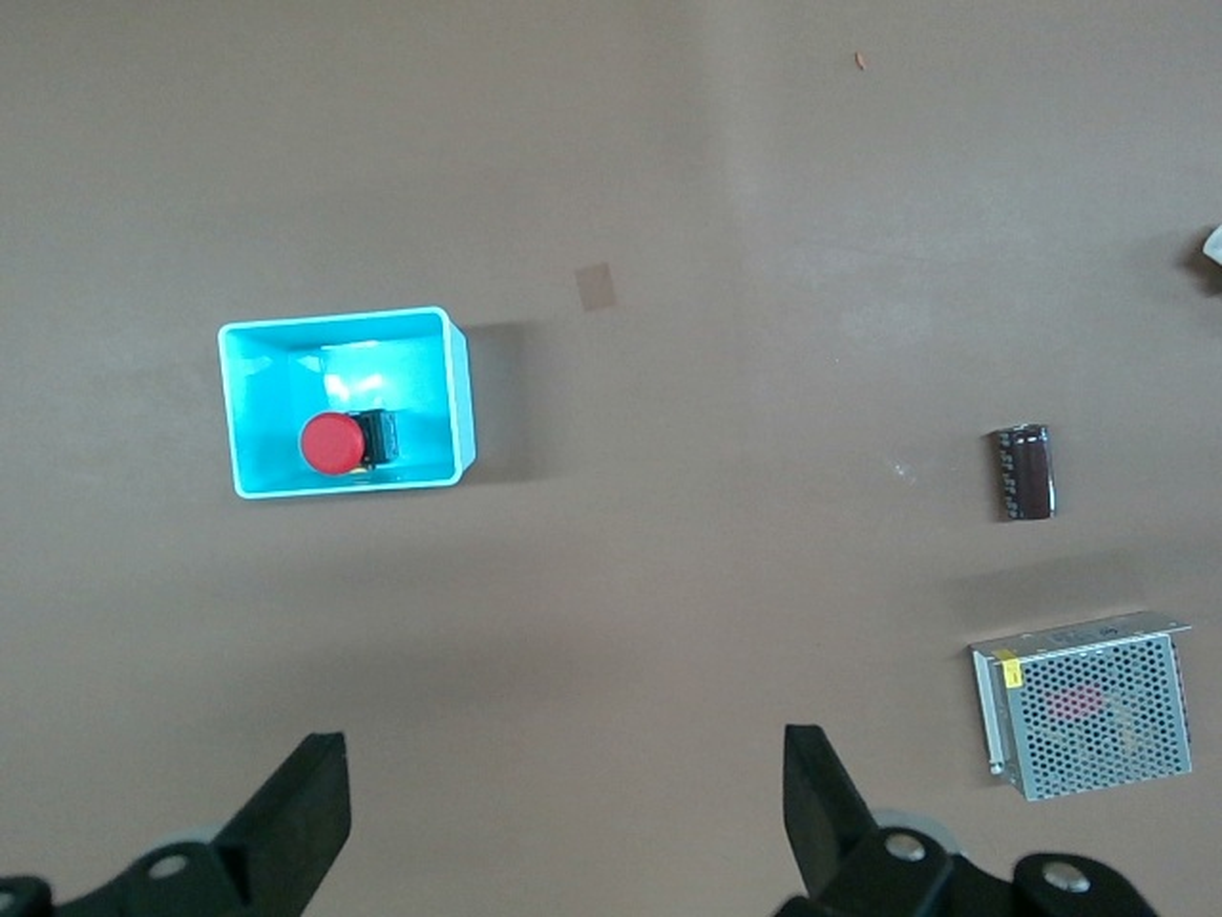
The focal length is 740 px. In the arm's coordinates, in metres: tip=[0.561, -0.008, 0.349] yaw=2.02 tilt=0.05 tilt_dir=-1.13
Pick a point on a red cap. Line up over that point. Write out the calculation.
Red cap: pixel (333, 440)
Going straight down, the gripper lands at: (630, 510)
Gap right in the image ≈ -0.175 m
Gap up in the image ≈ 0.057 m
Image right, in the arm's axes = (cos(yaw), sin(yaw)) = (cos(2.02), sin(2.02)) = (-0.434, 0.901)
Image up, in the arm's axes = (-sin(yaw), cos(yaw)) = (-0.901, -0.434)
Move = gap right · image right + gap up · image up = -0.175 · (-0.434, 0.901) + 0.057 · (-0.901, -0.434) = (0.025, -0.182) m
New position = tip + move = (0.561, -0.008) + (0.025, -0.182) = (0.586, -0.190) m
Distance to move = √(0.025² + (-0.182)²) = 0.184 m
Already lined up (within 0.02 m)? 0.184 ≥ 0.02, so no
